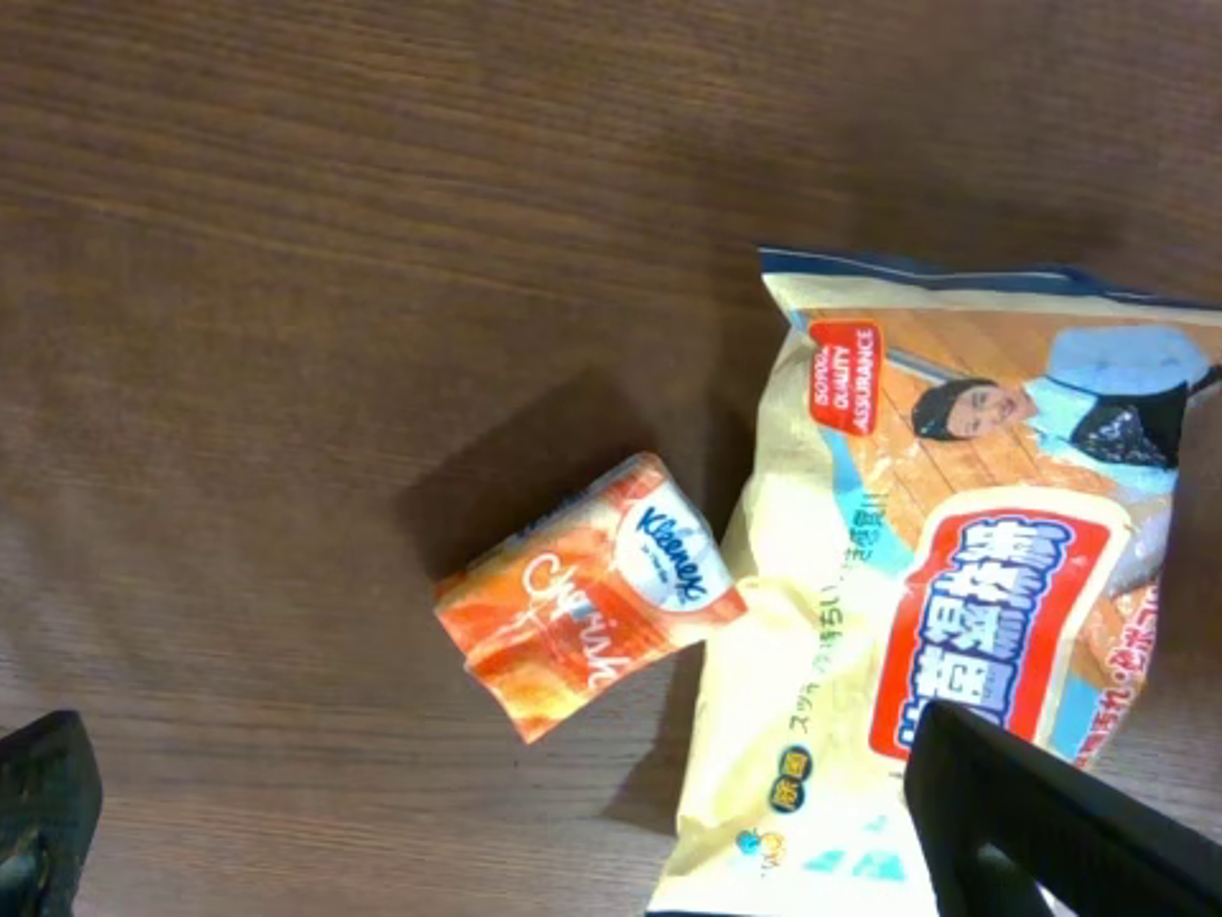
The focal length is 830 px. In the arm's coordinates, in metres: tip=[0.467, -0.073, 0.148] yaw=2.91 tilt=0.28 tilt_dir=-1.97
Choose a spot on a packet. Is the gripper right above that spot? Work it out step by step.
Packet: pixel (945, 538)
Going straight down, the gripper lands at: (479, 479)
Offset right in the image ~ 0.124 m
Offset up in the image ~ -0.009 m
Image right, in the arm's axes = (cos(yaw), sin(yaw)) = (cos(2.91), sin(2.91)) = (-0.973, 0.230)
Image up, in the arm's axes = (-sin(yaw), cos(yaw)) = (-0.230, -0.973)
Move = offset right * image right + offset up * image up = 0.124 * (-0.973, 0.230) + (-0.009) * (-0.230, -0.973) = (-0.119, 0.037) m
Goal = tip + move = (0.467, -0.073) + (-0.119, 0.037) = (0.348, -0.036) m
Distance to move = sqrt((-0.119)**2 + 0.037**2) = 0.125 m
Lined up (within 0.02 m)? 0.125 >= 0.02, so no
